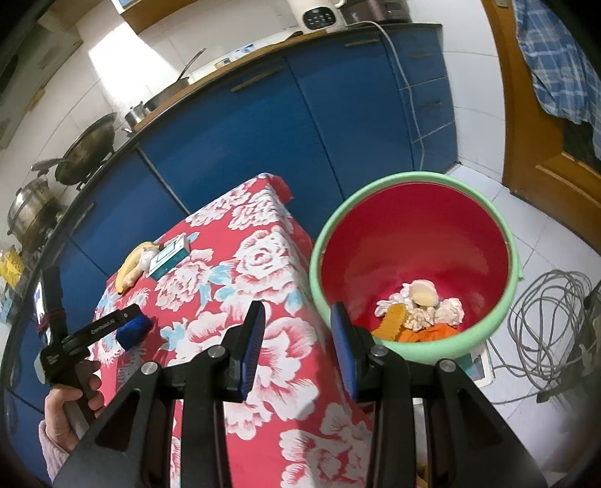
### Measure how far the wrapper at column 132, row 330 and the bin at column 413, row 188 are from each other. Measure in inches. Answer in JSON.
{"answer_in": 17.9}

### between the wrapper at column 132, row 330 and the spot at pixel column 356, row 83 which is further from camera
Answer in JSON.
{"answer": "spot at pixel column 356, row 83"}

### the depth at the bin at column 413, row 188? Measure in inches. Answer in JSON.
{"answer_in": 11.5}

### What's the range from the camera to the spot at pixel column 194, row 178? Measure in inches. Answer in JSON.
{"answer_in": 22.9}

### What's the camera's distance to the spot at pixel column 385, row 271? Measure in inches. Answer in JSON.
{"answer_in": 16.2}

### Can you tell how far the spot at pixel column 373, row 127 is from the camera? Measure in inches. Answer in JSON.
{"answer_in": 27.9}

